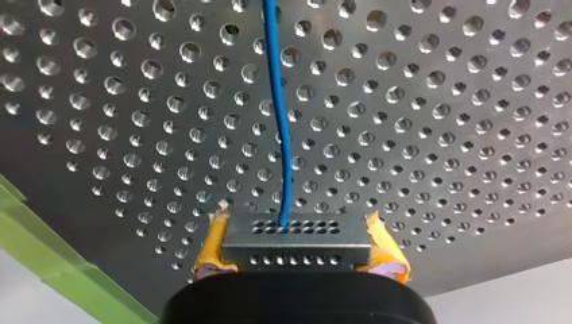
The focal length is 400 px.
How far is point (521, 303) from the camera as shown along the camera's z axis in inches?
14.05

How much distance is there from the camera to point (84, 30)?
6.78 inches

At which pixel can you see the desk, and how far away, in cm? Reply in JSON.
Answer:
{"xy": [437, 135], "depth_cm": 22.3}

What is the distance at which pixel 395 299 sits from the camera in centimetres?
7.8

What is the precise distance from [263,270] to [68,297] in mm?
250

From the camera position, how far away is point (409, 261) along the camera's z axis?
0.30m

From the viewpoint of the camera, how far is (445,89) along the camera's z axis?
20.4 cm

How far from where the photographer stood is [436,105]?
0.21m

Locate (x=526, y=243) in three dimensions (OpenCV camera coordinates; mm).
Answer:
(172, 51, 294)

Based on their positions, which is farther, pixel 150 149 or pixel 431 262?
pixel 431 262

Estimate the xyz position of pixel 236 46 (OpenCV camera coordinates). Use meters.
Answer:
(-0.023, -0.057, 0.182)

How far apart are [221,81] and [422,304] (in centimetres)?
14.3

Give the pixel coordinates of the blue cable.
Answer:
[278,101]

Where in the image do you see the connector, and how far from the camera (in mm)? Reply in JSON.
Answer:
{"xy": [297, 239], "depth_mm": 113}

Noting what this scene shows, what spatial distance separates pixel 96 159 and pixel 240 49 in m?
0.10

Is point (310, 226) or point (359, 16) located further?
point (359, 16)

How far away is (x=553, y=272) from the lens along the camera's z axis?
12.83 inches

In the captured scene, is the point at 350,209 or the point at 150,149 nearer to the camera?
the point at 150,149

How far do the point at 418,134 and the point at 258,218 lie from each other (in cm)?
13.0

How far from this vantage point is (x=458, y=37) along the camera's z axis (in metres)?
0.19
